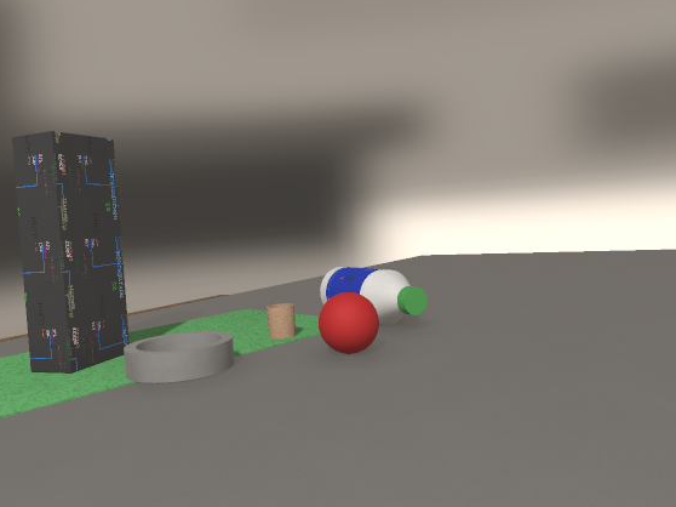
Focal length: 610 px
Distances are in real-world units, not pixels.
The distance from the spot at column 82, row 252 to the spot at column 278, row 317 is 21 centimetres.
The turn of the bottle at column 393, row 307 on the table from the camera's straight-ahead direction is 30 deg.
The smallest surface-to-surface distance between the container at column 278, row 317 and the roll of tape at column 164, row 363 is 8 centimetres.
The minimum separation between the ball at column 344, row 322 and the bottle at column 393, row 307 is 7 centimetres.
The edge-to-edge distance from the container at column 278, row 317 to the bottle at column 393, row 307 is 7 centimetres.
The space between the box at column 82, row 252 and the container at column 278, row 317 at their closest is 15 centimetres.
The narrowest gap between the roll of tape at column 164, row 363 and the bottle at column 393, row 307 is 17 centimetres.
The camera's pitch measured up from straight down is 86 deg.
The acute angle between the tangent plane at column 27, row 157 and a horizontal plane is 90 deg.
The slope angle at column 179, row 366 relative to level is 90 deg.
